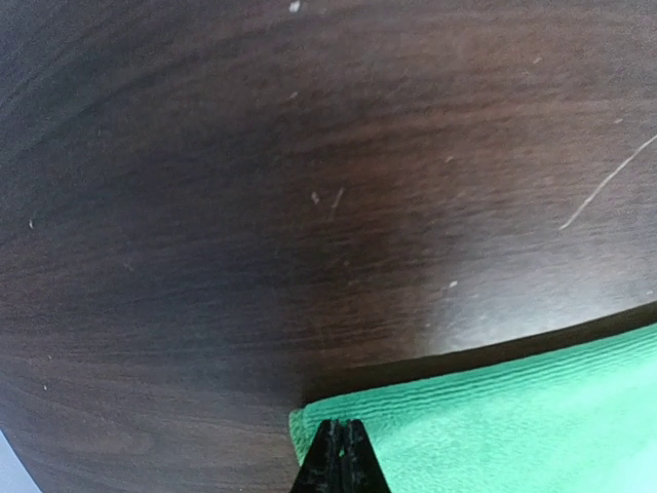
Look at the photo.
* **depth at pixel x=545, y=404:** 0.11 m
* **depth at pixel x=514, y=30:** 0.08 m
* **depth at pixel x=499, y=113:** 0.08 m
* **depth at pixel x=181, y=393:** 0.11 m
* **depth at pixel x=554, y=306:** 0.09 m
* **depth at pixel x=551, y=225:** 0.09 m
